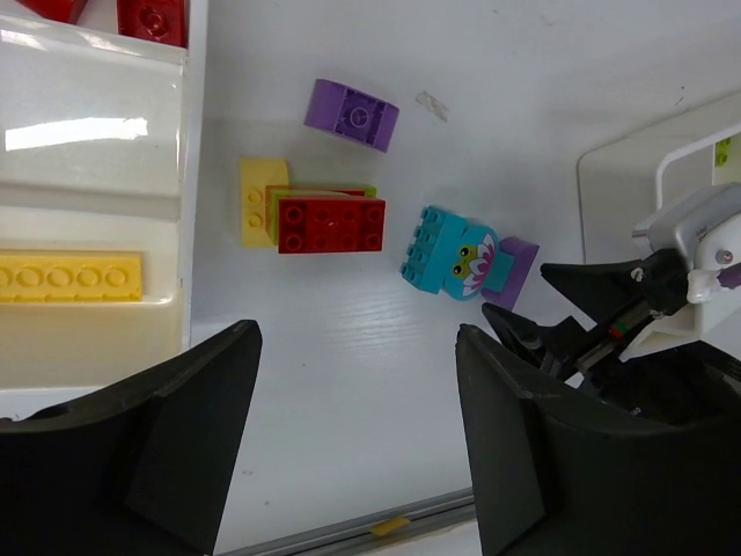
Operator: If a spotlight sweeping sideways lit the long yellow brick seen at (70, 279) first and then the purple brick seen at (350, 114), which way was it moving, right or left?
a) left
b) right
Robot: b
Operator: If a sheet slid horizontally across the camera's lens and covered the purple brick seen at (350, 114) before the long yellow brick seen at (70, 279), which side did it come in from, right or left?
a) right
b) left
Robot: a
